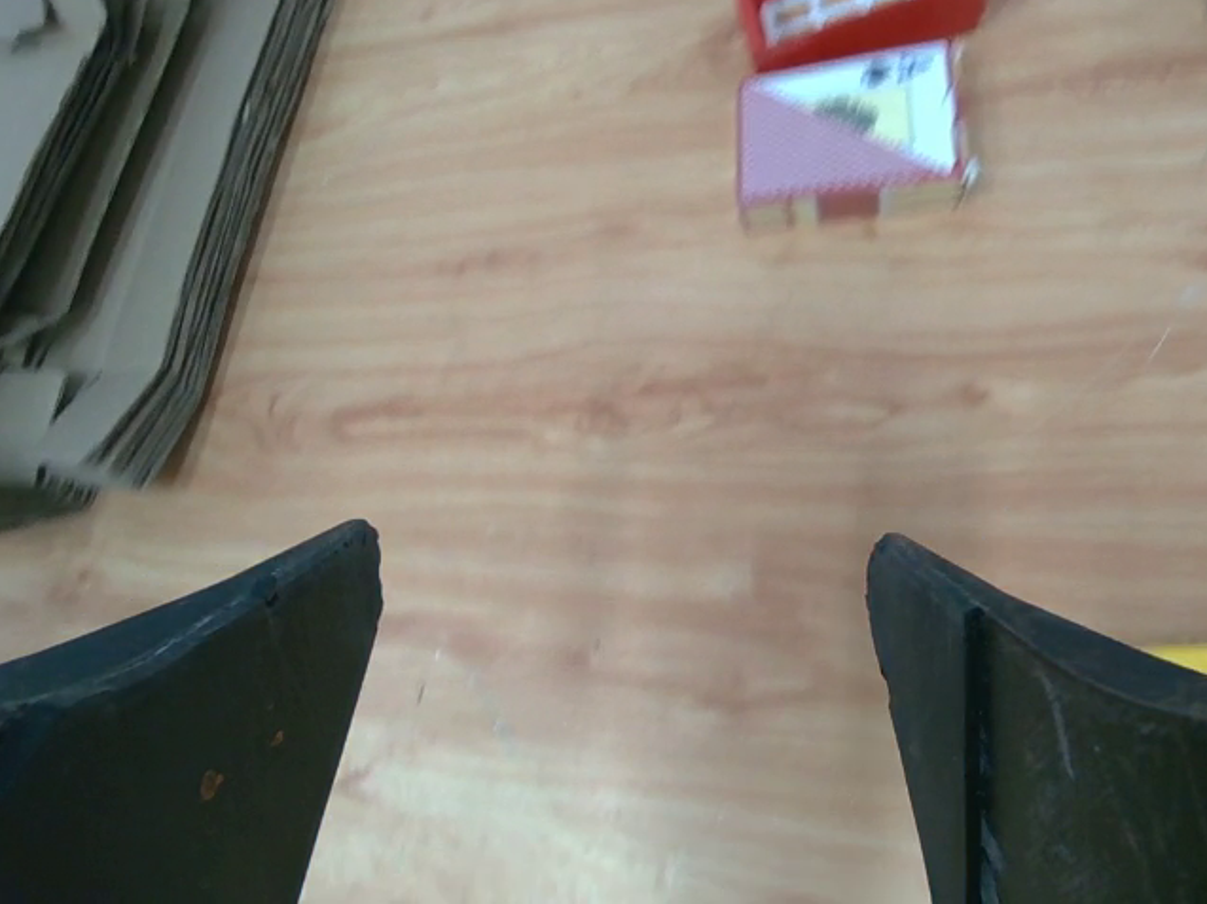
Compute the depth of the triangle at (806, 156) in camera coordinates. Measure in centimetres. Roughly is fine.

It's about 34 cm away.

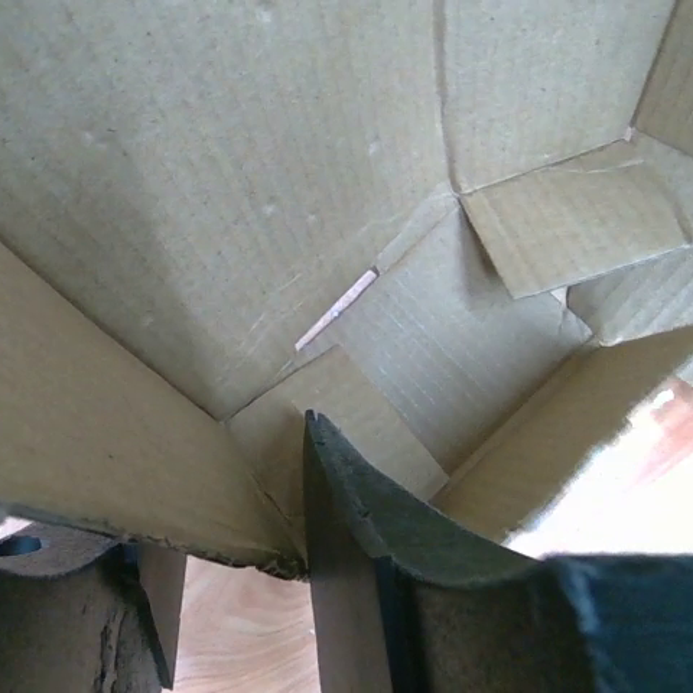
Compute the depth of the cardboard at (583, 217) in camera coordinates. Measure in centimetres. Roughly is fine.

It's about 16 cm away.

